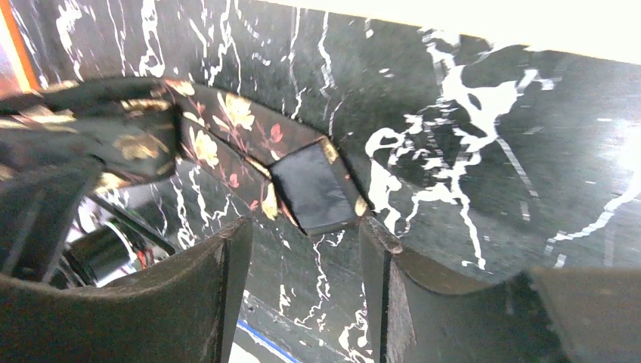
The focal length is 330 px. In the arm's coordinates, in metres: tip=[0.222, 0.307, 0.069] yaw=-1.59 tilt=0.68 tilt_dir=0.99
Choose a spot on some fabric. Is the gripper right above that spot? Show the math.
Fabric: at (134, 121)
Spot straight below the gripper: (360, 175)
Gap right in the image ≈ -0.135 m
Gap up in the image ≈ 0.020 m
Image right, in the arm's axes = (cos(yaw), sin(yaw)) = (cos(-1.59), sin(-1.59)) = (-0.019, -1.000)
Image up, in the arm's axes = (-sin(yaw), cos(yaw)) = (1.000, -0.019)
Move = gap right * image right + gap up * image up = -0.135 * (-0.019, -1.000) + 0.020 * (1.000, -0.019) = (0.023, 0.135) m
Target = tip + move = (0.222, 0.307) + (0.023, 0.135) = (0.245, 0.442) m
Length of the move = sqrt(0.023^2 + 0.135^2) = 0.137 m
Lined up (within 0.02 m)? 0.137 >= 0.02, so no
